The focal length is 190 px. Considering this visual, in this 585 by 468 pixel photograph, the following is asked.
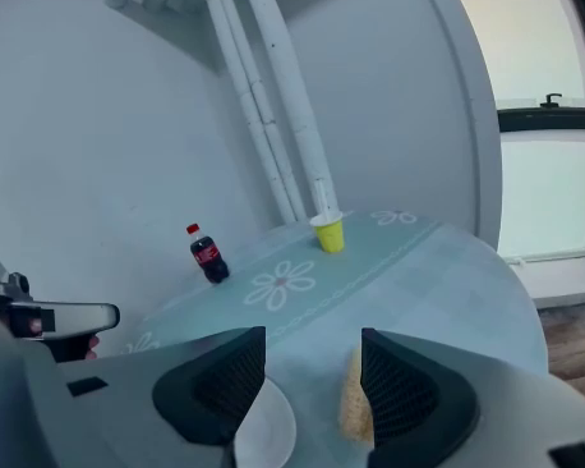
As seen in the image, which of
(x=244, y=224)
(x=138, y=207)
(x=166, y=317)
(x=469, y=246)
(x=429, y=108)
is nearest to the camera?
(x=469, y=246)

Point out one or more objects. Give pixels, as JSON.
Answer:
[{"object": "sponge", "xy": [354, 400]}, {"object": "plate", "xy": [266, 432]}]

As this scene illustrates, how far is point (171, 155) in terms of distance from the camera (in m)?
0.702

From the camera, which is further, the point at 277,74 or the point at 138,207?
the point at 138,207

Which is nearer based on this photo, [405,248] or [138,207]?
[405,248]

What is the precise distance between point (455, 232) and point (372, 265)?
0.193 meters

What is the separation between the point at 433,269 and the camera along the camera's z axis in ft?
0.850

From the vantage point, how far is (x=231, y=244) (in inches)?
36.38

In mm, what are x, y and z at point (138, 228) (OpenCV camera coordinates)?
(-551, -21, 599)

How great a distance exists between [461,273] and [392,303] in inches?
4.79

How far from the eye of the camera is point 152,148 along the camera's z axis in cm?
63.7

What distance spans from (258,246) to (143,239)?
43.0 centimetres

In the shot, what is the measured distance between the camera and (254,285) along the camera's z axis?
414mm

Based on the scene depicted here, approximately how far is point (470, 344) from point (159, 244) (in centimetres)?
86.4

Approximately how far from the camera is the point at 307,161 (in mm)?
626

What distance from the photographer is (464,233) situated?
29.9cm

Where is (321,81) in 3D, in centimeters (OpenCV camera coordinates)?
(10.1, -58.9, 62.5)

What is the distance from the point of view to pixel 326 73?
1.980 ft
